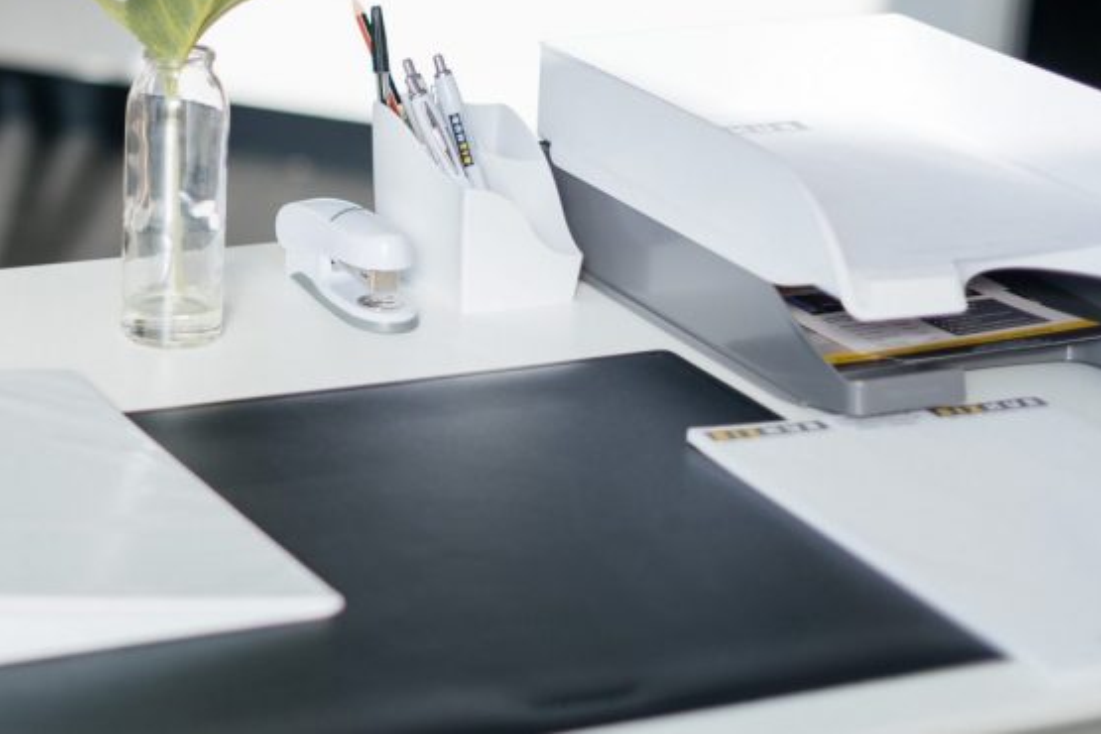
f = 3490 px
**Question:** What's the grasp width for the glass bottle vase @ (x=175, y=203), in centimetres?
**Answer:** It measures about 5.4 centimetres.

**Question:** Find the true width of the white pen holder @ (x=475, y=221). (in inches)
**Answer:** That'd be about 4.1 inches.

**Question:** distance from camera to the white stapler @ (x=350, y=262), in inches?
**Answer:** Approximately 72.5 inches.

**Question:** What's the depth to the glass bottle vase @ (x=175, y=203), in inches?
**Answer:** That's 71.0 inches.

